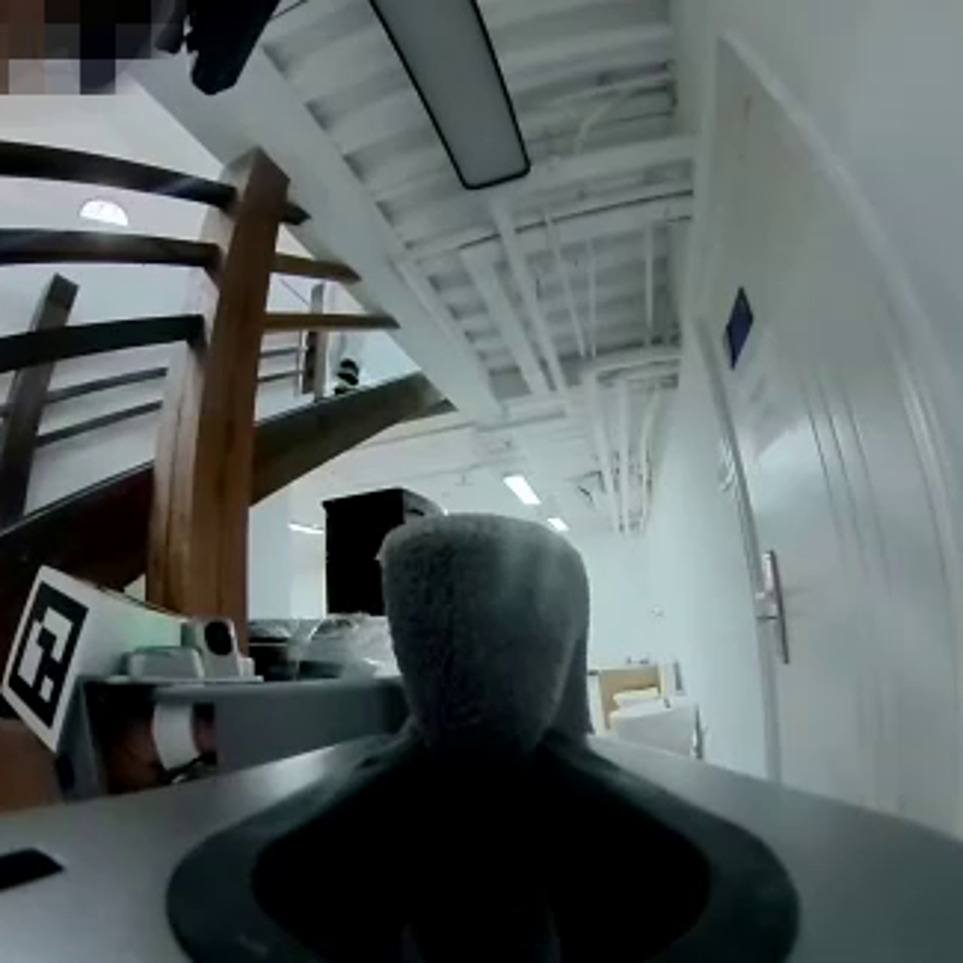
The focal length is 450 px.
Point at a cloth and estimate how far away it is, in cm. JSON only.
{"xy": [484, 617], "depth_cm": 8.9}
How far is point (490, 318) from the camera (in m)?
2.399
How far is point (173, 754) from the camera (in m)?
0.134
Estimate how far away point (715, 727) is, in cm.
245.9
